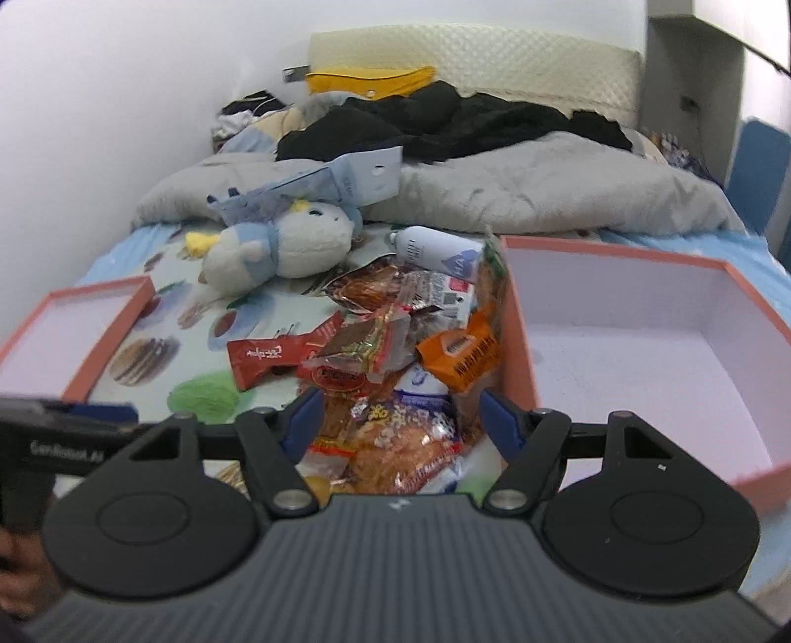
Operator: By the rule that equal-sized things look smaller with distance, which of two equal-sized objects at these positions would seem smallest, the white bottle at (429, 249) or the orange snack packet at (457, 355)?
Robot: the white bottle
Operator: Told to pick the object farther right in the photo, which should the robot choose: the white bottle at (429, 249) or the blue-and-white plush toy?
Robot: the white bottle
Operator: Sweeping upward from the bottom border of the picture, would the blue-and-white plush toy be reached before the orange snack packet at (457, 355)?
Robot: no
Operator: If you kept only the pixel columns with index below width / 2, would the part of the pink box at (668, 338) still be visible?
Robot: no
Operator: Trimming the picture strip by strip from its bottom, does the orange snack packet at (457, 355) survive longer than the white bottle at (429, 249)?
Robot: no
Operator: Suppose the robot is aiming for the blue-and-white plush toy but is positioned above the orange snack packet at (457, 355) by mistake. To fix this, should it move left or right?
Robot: left
